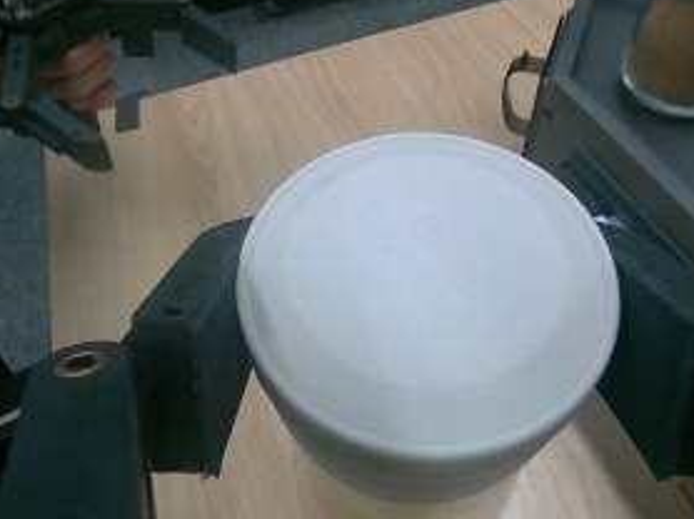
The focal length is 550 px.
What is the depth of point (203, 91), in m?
0.57
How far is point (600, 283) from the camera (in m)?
0.08
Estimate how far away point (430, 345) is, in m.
0.08
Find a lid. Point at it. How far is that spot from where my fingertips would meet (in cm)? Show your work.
Where the fingertips would meet: at (409, 252), depth: about 11.2 cm
Lid: at (428, 278), depth: about 8.3 cm
Ahead = object depth - fingertip depth = 8.3 - 11.2 = -2.9 cm
Right of the fingertips: about 0.1 cm
Down from the fingertips: about 0.2 cm
Distance = sqrt(ahead^2 + right^2 + down^2) = sqrt((-2.9)^2 + 0.1^2 + 0.2^2) = 2.9 cm
